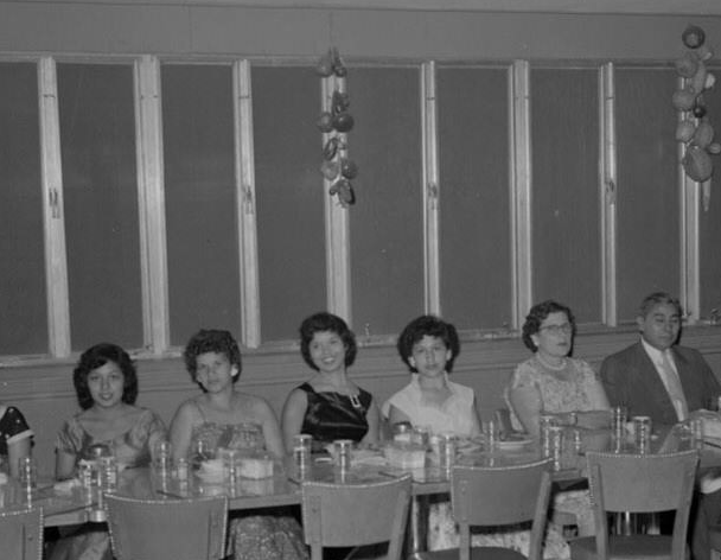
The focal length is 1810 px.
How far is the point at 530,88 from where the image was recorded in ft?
34.3

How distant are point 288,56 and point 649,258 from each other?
265cm

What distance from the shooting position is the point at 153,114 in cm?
936

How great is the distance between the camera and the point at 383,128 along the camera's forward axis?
32.9ft

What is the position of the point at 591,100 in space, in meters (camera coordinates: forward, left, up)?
(10.66, -1.34, 1.04)

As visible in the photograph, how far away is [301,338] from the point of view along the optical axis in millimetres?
8370

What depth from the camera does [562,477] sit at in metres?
7.38

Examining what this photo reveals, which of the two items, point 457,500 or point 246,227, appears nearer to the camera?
point 457,500

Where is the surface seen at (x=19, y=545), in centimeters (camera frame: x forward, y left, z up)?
(617, 117, -91)

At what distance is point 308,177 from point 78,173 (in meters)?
1.32

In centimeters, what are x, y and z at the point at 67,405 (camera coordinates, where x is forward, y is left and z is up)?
(908, 148, -63)

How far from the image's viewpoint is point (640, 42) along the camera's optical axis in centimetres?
1064

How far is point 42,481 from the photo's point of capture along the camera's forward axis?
7916mm

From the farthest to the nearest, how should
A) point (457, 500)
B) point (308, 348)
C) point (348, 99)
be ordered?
point (348, 99) → point (308, 348) → point (457, 500)

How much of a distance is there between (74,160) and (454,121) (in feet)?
7.42

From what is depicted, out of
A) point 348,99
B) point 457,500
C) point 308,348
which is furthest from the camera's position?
point 348,99

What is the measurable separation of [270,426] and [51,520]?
1.52 metres

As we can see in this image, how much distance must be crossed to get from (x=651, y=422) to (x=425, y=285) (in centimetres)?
176

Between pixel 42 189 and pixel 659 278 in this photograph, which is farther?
pixel 659 278

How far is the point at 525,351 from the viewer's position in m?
10.3

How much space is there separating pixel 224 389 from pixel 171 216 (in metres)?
1.72

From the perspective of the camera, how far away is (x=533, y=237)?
412 inches

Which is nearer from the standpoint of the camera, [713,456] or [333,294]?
[713,456]
